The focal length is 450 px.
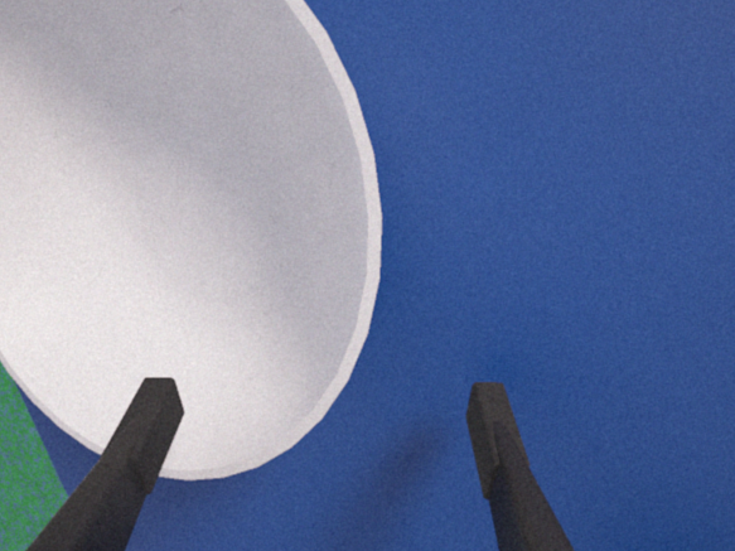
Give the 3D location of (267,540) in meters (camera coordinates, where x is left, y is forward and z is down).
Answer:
(0.041, 0.186, 0.108)

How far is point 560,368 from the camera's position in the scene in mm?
132

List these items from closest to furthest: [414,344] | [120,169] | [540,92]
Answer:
[540,92], [414,344], [120,169]

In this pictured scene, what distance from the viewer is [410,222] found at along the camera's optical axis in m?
0.14

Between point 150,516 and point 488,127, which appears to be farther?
point 150,516

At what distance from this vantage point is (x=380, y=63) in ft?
0.43

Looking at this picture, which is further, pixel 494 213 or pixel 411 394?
pixel 411 394

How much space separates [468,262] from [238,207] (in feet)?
0.26

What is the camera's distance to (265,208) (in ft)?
0.49

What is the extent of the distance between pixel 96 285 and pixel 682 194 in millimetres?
191

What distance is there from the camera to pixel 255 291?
0.519 ft

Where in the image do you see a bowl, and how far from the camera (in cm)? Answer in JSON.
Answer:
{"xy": [167, 202], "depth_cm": 16.3}

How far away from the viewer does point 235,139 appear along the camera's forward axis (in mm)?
149

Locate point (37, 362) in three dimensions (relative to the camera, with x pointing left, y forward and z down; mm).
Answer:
(113, 156, 30)

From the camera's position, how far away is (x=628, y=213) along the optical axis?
11.8cm

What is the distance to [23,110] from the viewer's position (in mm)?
149

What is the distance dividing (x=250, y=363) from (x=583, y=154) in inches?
4.68

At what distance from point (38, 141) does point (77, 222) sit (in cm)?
3.0
